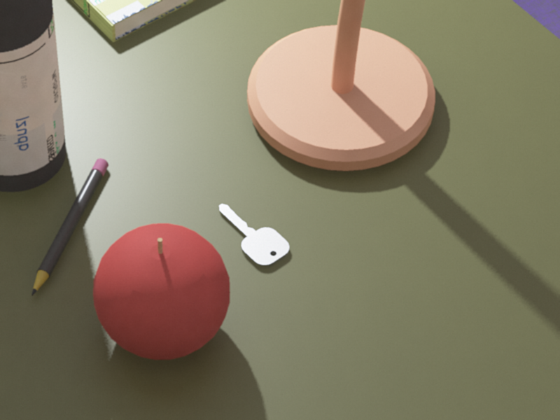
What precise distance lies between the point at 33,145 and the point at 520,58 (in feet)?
1.04

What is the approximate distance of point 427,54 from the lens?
1.15 meters

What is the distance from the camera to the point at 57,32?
115.8 cm

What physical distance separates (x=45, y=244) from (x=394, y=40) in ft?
0.84

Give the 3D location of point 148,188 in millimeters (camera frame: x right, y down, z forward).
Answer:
(-77, -13, 1077)

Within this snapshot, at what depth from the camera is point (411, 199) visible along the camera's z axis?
1.08 metres

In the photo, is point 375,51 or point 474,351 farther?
point 375,51

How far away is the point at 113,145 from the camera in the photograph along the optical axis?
1098mm

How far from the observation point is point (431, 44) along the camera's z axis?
3.805 feet

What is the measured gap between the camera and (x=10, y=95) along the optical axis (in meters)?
1.01

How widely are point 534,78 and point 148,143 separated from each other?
245 mm

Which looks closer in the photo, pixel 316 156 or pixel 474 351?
pixel 474 351

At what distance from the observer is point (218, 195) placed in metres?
1.07

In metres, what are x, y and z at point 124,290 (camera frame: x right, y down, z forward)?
(-0.081, 0.042, 0.954)

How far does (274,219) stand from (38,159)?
0.14 meters

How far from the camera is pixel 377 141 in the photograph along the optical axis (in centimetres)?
108.1

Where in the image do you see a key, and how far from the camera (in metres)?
(258, 241), 1.049 metres

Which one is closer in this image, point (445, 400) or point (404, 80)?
point (445, 400)
